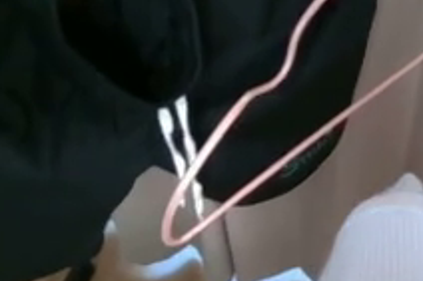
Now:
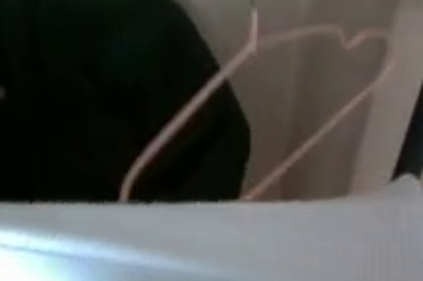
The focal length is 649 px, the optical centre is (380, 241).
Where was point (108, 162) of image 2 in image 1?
[261, 32]
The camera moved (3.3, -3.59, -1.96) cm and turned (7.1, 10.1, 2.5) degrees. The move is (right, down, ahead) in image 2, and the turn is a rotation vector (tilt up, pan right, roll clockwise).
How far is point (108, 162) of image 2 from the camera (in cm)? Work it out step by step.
Same point in image 1: (261, 32)
Lens distortion: small
With the camera's turn undone = (261, 32) rotated by (-7.1, -10.1, -2.5) degrees = (136, 118)
Disparity in y = 118 − 162 = -44 px
Pixels from centre = 118 − 241 = -123 px
Depth = (focal length × move down − pixels from centre × move ahead) / disparity = (649 × (-3.59) − (-123) × (-1.96)) / (-44) = (-2329.91 − 241.08) / (-44) = -2570.99 / (-44) = 58.4 cm
